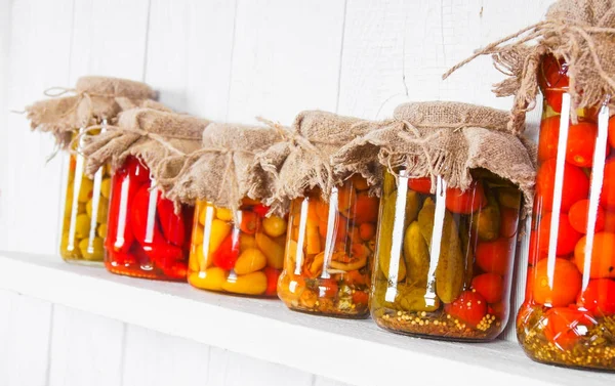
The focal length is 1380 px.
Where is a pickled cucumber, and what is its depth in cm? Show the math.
Location: (446, 252)
Edges: (432, 201), (455, 298)
Span in the image = √((455 − 432)² + (298 − 201)²) = 100 px
Physical span ≈ 6.3 cm
Distance = focal length × physical span ÷ span in the image = 1380 × 6.3 ÷ 100 = 86.9 cm
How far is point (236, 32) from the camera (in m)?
1.174
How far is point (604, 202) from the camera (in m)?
0.789
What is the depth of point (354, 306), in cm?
94.1
